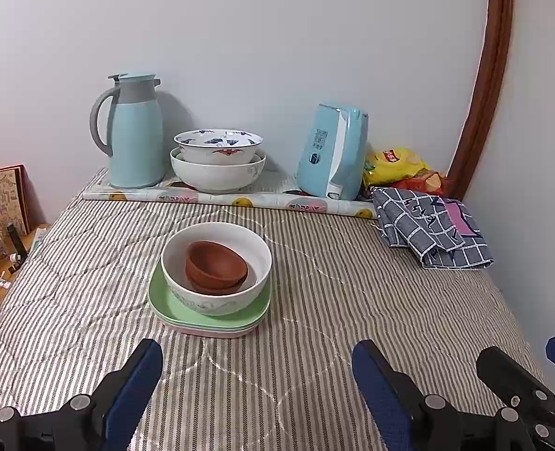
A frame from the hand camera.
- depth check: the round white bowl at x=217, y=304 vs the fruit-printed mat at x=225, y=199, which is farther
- As for the round white bowl at x=217, y=304 and the fruit-printed mat at x=225, y=199, the farther away is the fruit-printed mat.
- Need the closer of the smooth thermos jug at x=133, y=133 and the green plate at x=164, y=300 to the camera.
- Between the green plate at x=164, y=300 and the smooth thermos jug at x=133, y=133, the nearer to the camera turns out to be the green plate.
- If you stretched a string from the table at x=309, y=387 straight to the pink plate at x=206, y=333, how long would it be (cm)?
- Measured in 3D, the distance from the table at x=309, y=387 to the pink plate at x=206, y=333 is 12.7 cm.
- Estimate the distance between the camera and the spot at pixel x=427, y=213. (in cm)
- The estimated depth of the spot at pixel x=427, y=213 from the camera is 55.7 cm.
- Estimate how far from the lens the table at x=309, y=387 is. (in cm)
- From where the picture was taken, the table at x=309, y=387 is about 26.8 cm away.
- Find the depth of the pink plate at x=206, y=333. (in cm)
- The distance between the lens and the pink plate at x=206, y=333 is 29.0 cm.
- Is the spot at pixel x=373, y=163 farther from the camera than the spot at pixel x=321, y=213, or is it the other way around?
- Seen from the camera, of the spot at pixel x=373, y=163 and the spot at pixel x=321, y=213 the further one is the spot at pixel x=373, y=163.
